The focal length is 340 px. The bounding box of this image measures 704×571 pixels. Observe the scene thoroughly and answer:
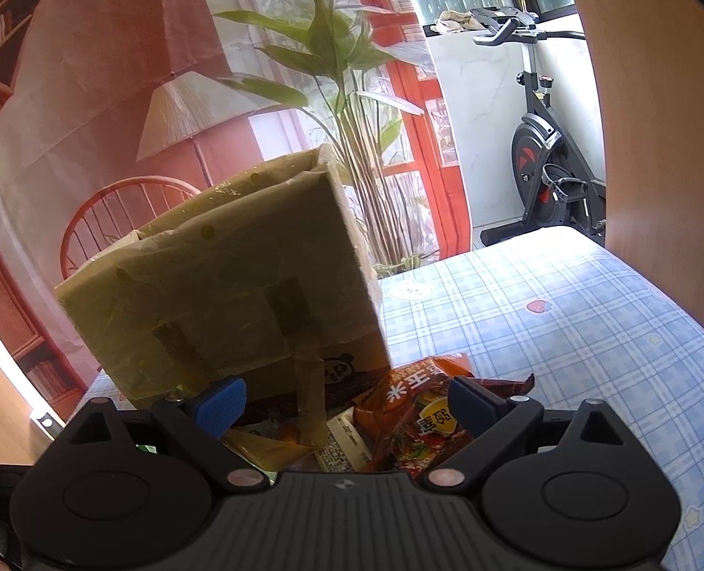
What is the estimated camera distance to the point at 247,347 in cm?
28.0

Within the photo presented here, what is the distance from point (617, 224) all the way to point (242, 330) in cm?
54.1

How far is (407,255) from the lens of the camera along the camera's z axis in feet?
2.39

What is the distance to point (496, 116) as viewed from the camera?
1.43 m

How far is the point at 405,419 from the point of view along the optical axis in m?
0.22

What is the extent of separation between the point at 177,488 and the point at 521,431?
2.95 inches

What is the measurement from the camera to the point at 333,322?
27.8 cm

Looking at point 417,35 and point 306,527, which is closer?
point 306,527

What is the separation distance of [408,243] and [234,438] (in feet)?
1.82

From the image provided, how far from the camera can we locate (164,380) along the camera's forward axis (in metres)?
0.29

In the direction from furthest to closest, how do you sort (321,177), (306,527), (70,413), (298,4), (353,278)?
(70,413) → (298,4) → (353,278) → (321,177) → (306,527)

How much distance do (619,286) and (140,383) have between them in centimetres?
55.5

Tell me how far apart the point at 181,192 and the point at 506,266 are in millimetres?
573

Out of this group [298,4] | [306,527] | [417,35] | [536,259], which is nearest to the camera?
[306,527]

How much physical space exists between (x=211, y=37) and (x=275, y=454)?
65.7 cm

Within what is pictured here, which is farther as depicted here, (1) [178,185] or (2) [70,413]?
(2) [70,413]

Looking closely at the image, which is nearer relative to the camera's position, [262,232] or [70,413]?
[262,232]

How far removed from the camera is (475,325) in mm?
370

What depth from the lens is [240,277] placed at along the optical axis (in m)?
0.25

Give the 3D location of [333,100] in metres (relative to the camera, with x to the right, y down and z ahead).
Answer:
(-0.033, -0.347, 0.578)

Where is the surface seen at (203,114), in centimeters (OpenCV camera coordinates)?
(-26.7, -31.3, 52.8)

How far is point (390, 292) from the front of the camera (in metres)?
0.49

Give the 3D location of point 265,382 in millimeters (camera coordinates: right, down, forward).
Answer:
(-80, 90, 301)
